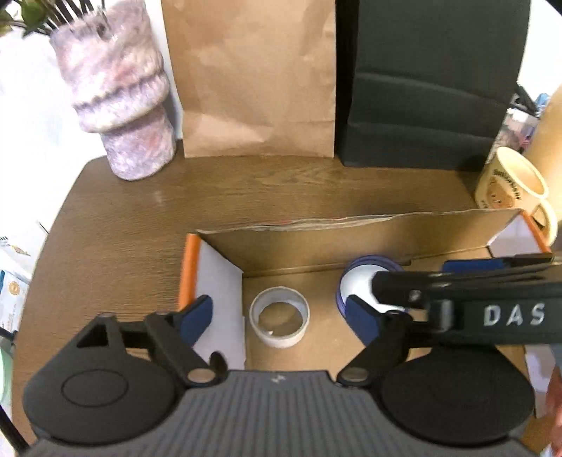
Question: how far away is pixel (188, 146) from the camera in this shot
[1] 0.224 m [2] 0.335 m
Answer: 2

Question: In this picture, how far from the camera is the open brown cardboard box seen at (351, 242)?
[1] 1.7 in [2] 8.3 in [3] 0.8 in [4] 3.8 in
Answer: 2

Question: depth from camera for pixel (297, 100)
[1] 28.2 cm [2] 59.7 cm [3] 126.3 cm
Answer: 1

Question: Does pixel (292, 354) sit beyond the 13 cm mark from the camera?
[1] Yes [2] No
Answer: 1

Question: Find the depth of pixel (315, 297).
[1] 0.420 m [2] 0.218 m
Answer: 2

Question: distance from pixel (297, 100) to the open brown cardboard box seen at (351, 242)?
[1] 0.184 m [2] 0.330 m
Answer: 1

